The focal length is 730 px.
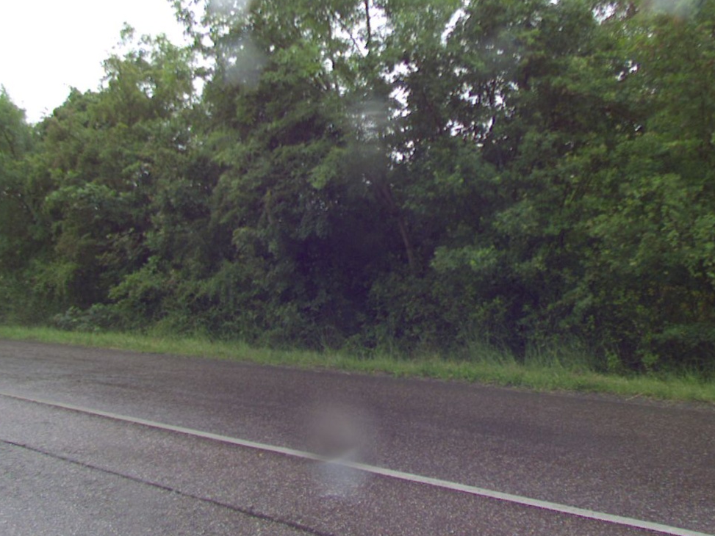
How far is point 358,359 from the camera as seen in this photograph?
11.5m

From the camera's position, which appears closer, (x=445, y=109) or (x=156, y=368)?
(x=445, y=109)

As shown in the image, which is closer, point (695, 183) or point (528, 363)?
point (695, 183)

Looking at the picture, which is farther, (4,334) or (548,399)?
(4,334)

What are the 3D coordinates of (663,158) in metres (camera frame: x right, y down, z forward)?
(4.25, -1.49, 10.55)

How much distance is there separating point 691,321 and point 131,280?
11.5m

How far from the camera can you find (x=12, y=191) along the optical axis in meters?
21.8

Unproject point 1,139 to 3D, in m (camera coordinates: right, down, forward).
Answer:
(-10.96, -3.84, 21.90)

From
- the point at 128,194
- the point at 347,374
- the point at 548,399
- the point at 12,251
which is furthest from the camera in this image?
the point at 12,251

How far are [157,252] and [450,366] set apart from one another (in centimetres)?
1017

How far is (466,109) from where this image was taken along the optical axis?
13.0 metres

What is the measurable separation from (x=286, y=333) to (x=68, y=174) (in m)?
8.37

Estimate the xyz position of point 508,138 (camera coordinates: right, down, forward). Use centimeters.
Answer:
(242, -204, 1209)

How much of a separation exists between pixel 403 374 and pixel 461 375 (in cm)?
91

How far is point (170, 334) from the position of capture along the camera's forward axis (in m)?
15.4

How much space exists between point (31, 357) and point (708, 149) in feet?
39.7

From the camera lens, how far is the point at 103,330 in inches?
762

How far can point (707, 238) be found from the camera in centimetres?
976

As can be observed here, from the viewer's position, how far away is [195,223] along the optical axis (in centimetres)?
1658

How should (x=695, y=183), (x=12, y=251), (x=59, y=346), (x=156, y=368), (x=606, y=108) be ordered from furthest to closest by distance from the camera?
(x=12, y=251)
(x=59, y=346)
(x=606, y=108)
(x=156, y=368)
(x=695, y=183)

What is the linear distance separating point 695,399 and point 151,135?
13.8 meters

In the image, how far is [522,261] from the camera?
35.0ft

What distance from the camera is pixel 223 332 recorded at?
15.0 metres
